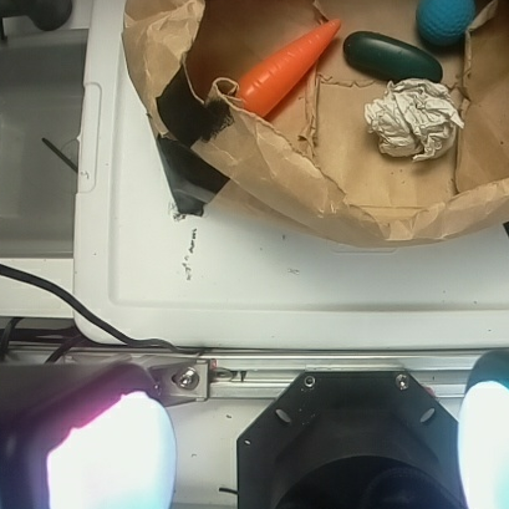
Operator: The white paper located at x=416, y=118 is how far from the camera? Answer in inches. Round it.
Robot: The white paper located at x=416, y=118 sits about 10 inches away.
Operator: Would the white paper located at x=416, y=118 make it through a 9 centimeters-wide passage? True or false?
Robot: True.
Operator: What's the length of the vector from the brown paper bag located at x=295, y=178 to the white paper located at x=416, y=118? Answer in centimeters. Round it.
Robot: Roughly 13 centimeters.
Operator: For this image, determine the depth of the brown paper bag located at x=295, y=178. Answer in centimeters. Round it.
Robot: Roughly 16 centimeters.
